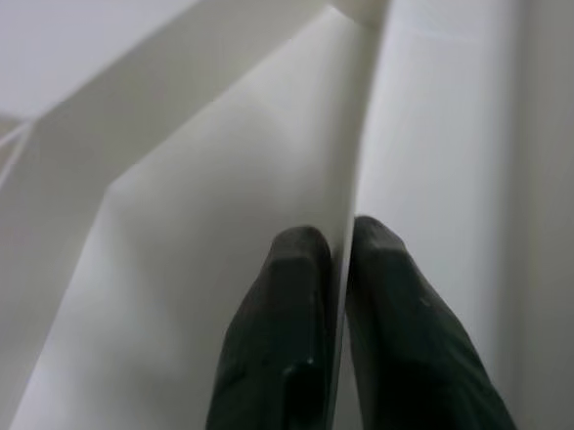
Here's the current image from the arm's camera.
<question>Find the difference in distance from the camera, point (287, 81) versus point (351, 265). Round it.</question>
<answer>~0.07 meters</answer>
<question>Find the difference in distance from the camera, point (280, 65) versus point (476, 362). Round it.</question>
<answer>~0.09 meters</answer>
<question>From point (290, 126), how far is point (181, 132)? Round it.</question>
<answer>~0.04 meters</answer>
